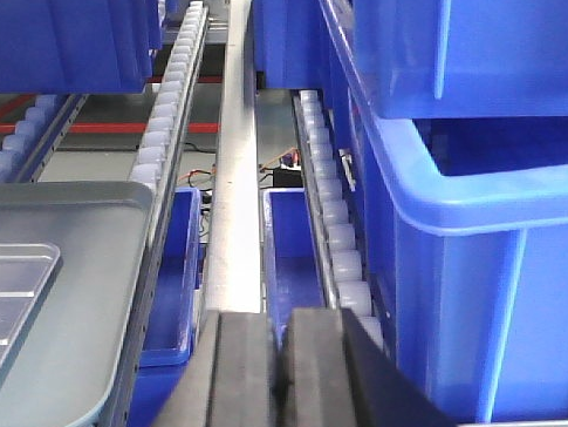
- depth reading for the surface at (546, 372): 11.4 in
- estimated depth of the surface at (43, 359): 13.9 in
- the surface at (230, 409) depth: 3.4 in
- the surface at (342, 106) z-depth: 22.7 in
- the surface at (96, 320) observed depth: 15.0 in
